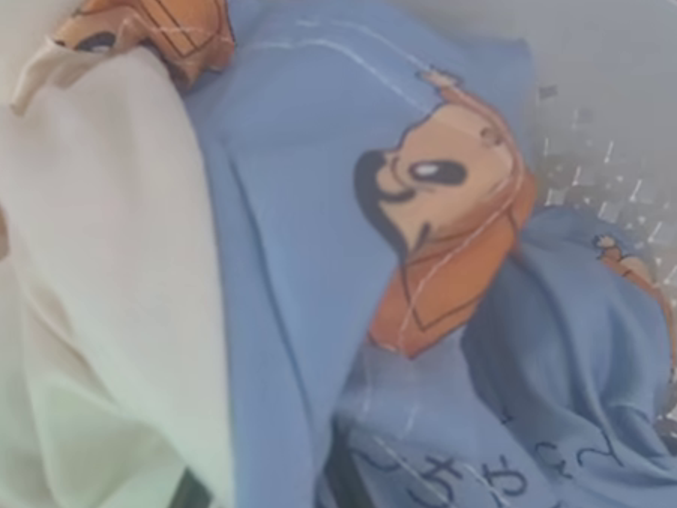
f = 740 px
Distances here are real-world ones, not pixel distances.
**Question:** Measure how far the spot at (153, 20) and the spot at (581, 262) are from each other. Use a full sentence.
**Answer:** distance from the spot at (153, 20) to the spot at (581, 262) is roughly 117 millimeters

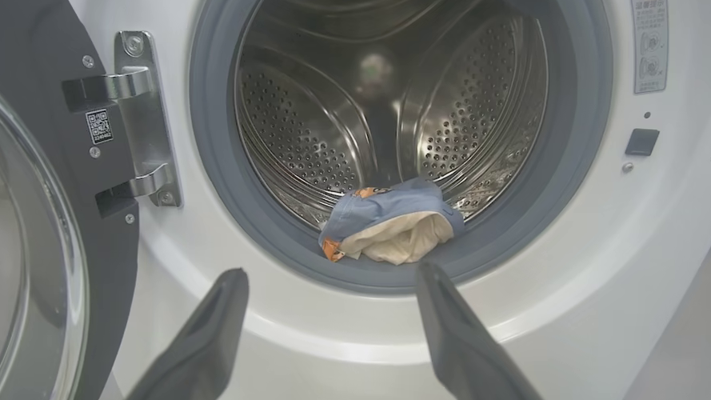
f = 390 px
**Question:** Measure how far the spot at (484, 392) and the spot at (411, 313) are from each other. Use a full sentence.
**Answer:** distance from the spot at (484, 392) to the spot at (411, 313) is roughly 354 millimeters

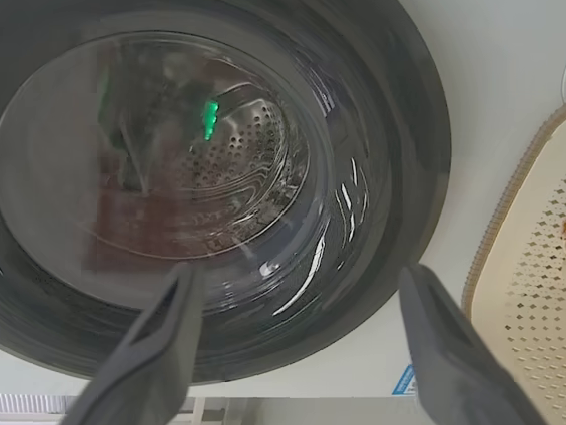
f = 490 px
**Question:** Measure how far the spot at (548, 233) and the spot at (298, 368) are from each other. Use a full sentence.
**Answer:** distance from the spot at (548, 233) to the spot at (298, 368) is roughly 331 millimeters

